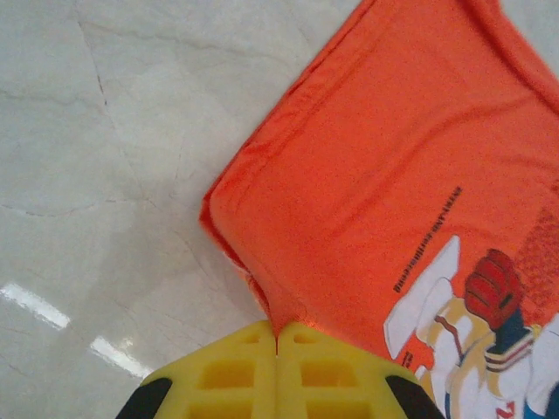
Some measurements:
Next: the spot at pixel <238, 78> or the spot at pixel <371, 249>, which is closer to the camera? Reply in plain English. -> The spot at pixel <238, 78> is closer to the camera.
Less than 2 inches from the camera: is that where the spot at pixel <283, 345> is? True or false? -> False.
how far away is the spot at pixel <190, 108> from the camera in this shot
Answer in inches. Reply in plain English. -> The depth is 8.7 inches.
Let me know the depth of the spot at pixel <213, 35>. Answer in inches. Reply in plain English. -> The depth is 8.8 inches.
